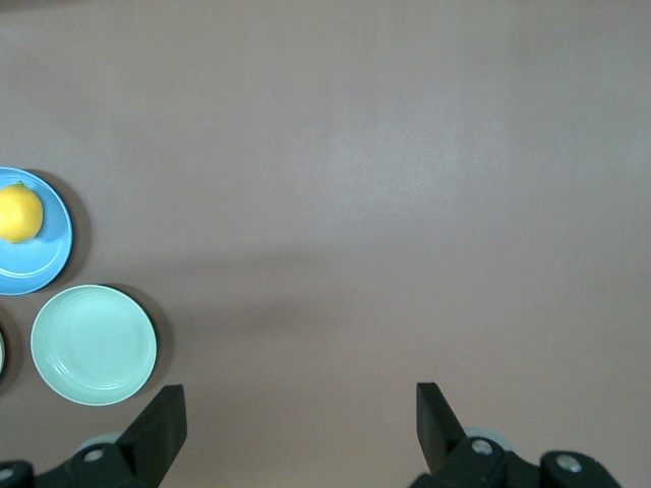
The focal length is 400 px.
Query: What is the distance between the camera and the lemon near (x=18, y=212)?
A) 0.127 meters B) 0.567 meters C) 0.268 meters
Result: B
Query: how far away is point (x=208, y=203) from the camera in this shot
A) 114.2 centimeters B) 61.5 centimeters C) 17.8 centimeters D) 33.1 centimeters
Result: B
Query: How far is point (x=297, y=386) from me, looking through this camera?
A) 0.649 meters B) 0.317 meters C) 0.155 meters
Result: A
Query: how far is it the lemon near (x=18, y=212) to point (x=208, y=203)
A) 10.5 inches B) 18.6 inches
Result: A
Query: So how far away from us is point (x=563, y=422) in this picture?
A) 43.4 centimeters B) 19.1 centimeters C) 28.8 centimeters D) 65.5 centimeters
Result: D
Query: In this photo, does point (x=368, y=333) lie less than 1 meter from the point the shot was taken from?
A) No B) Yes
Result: B
